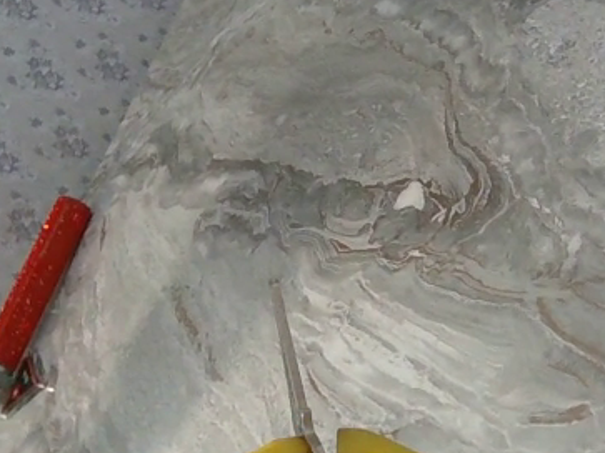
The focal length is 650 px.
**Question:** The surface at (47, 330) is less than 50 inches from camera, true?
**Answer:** Yep

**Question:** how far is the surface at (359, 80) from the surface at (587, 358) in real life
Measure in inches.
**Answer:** 10.4 inches

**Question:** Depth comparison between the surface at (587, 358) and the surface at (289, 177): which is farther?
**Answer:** The surface at (289, 177)

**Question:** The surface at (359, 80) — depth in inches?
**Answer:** 17.6 inches

